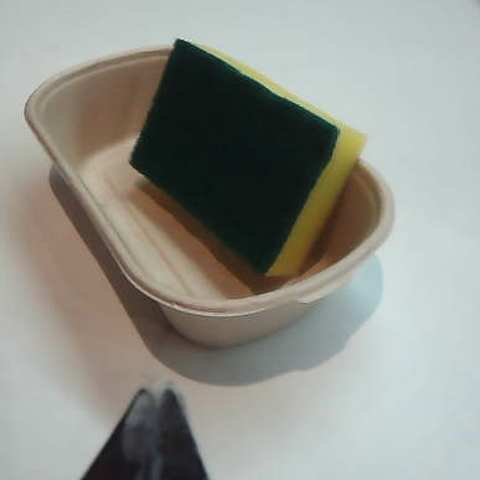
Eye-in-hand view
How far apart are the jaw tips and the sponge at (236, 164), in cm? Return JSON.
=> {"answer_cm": 14.3}
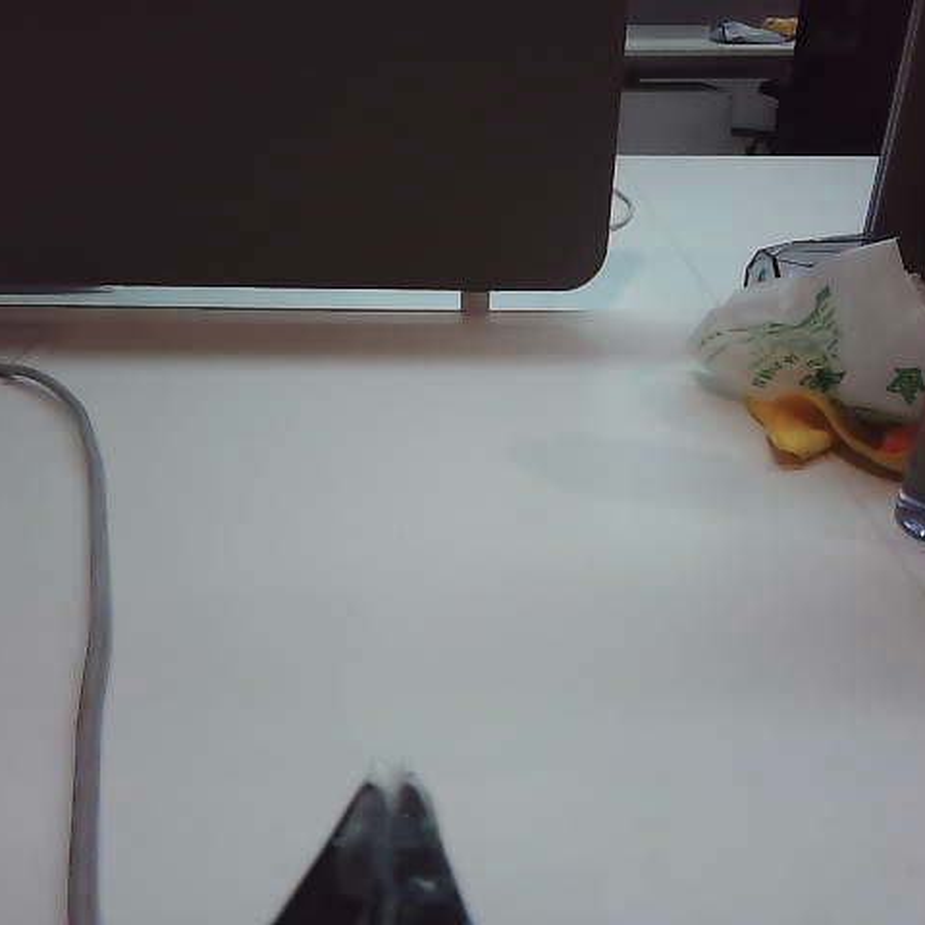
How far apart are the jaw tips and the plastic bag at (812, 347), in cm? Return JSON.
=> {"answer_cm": 40.0}
